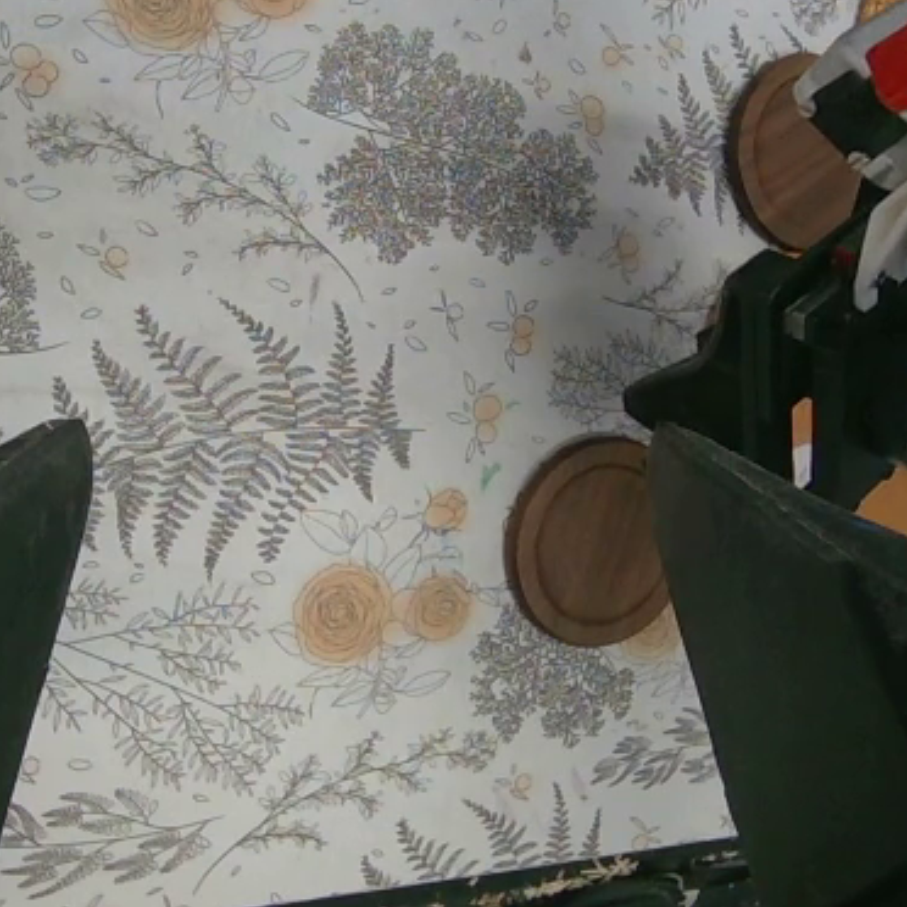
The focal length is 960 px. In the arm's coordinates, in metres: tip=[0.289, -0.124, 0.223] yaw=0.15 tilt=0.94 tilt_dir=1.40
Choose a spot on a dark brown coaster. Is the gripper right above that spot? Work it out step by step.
Dark brown coaster: pixel (588, 540)
Where the gripper would land: (143, 381)
Gap right in the picture ~ 0.183 m
Gap up in the picture ~ -0.069 m
Picture right, in the arm's axes = (cos(yaw), sin(yaw)) = (cos(0.15), sin(0.15)) = (0.989, 0.149)
Picture up, in the arm's axes = (-sin(yaw), cos(yaw)) = (-0.149, 0.989)
Move = gap right * picture right + gap up * picture up = 0.183 * (0.989, 0.149) + (-0.069) * (-0.149, 0.989) = (0.191, -0.041) m
Target = tip + move = (0.289, -0.124) + (0.191, -0.041) = (0.480, -0.165) m
Length of the move = sqrt(0.191**2 + (-0.041)**2) = 0.195 m
Lined up (within 0.02 m)? 0.195 >= 0.02, so no
